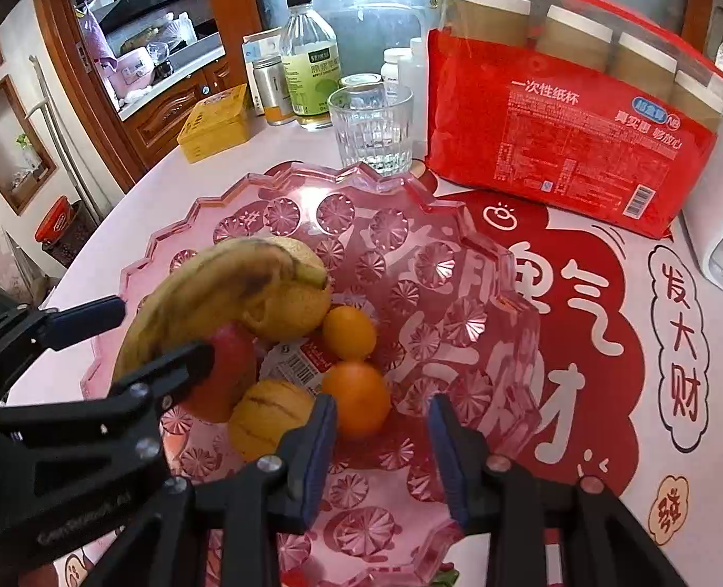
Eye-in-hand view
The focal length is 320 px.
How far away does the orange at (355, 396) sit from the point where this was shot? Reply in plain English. The estimated depth of the orange at (355, 396) from the camera is 16.0 cm.
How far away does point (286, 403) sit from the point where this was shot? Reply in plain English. The estimated depth of point (286, 403) from the camera is 14.7 cm.
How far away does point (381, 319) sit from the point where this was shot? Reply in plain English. The estimated depth of point (381, 319) from the camera is 22.1 cm.
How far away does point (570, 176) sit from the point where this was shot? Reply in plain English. The estimated depth of point (570, 176) from the camera is 23.2 cm.
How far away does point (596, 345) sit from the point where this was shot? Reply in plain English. The estimated depth of point (596, 345) from the camera is 19.4 cm.
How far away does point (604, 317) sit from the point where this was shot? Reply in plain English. The estimated depth of point (604, 317) from the camera is 20.5 cm.
